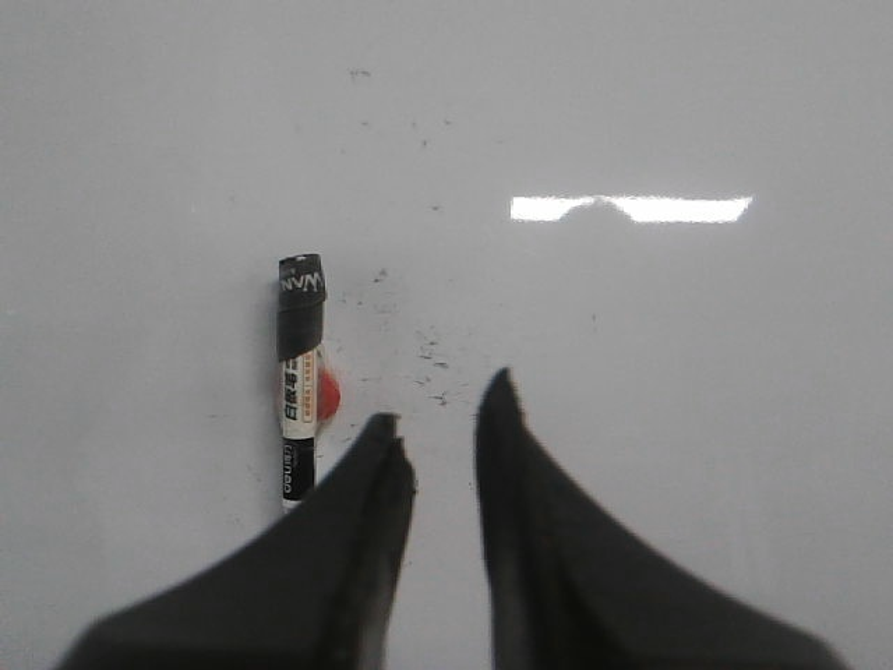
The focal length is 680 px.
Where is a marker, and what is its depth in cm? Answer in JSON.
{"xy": [302, 282], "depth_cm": 29.6}
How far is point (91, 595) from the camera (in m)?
0.344
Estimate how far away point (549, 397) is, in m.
0.327
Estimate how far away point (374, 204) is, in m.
0.320
